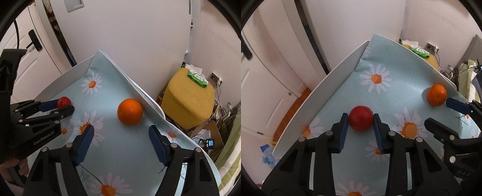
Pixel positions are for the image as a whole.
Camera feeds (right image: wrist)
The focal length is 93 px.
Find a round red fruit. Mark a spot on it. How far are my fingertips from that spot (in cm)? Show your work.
Where the fingertips would meet: at (360, 116), depth ≈ 13.1 cm
Round red fruit: at (360, 118), depth ≈ 10.3 cm
Forward = object depth - fingertip depth = 10.3 - 13.1 = -2.8 cm
Right of the fingertips ≈ 0.1 cm
Down from the fingertips ≈ -0.5 cm
Straight-line distance = √(forward² + right² + down²) = √((-2.8)² + 0.1² + (-0.5)²) = 2.8 cm
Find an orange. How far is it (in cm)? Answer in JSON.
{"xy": [437, 94], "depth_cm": 10.6}
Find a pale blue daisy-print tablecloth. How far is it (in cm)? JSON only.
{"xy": [399, 72], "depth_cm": 14.8}
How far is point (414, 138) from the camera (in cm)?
10.6
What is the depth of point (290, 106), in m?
0.937
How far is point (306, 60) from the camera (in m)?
0.166
